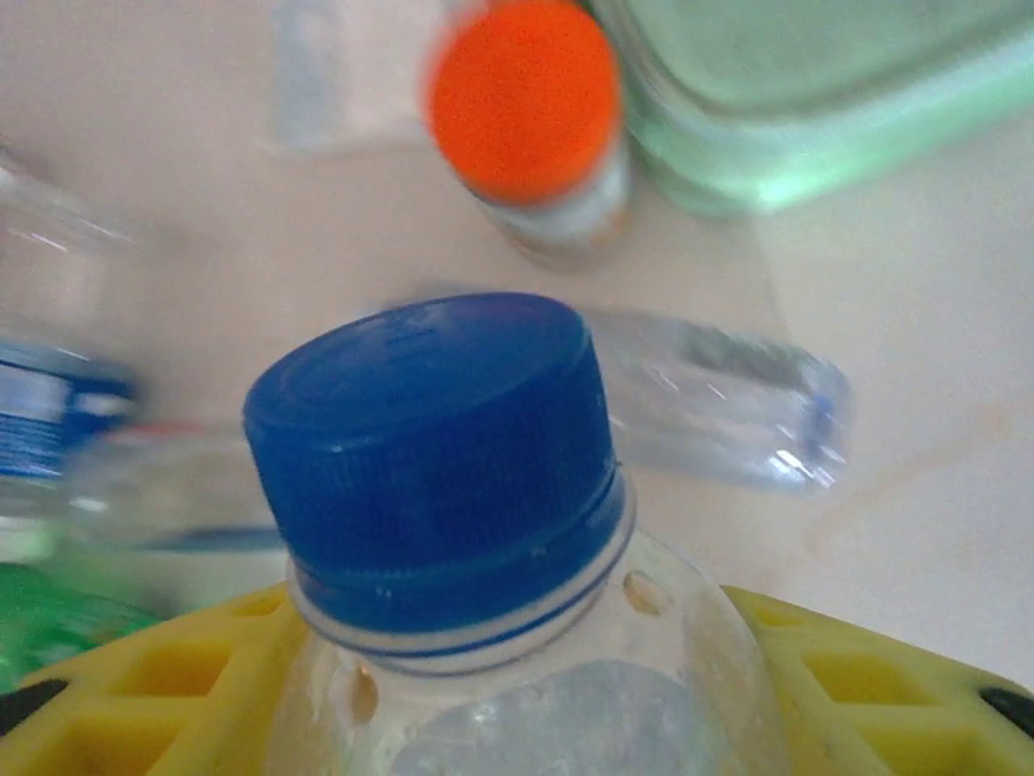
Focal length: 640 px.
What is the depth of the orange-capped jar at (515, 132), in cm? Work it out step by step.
Actual size: about 4.8 cm
Edge pixels: (437, 142), (621, 120)
Size in pixels = sqrt((621 - 437)^2 + (142 - 120)^2) = 185 px
Distance = focal length * actual size / size in pixels = 640 * 4.8 / 185 = 16.6 cm
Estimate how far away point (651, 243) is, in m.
0.261
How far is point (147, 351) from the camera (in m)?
0.305
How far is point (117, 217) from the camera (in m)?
0.307
